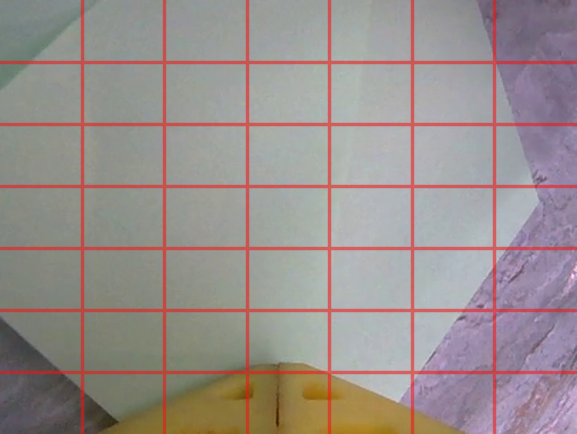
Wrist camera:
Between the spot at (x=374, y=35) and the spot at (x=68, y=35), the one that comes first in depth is the spot at (x=68, y=35).
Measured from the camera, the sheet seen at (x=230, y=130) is 3.2 in away.
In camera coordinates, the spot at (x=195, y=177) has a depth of 3.1 in.
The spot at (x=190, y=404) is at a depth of 3.0 in.
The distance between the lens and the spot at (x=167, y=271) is 3.1 in.
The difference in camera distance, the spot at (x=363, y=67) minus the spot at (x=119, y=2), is 1.1 in.
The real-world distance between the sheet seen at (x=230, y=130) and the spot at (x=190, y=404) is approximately 1.5 in.
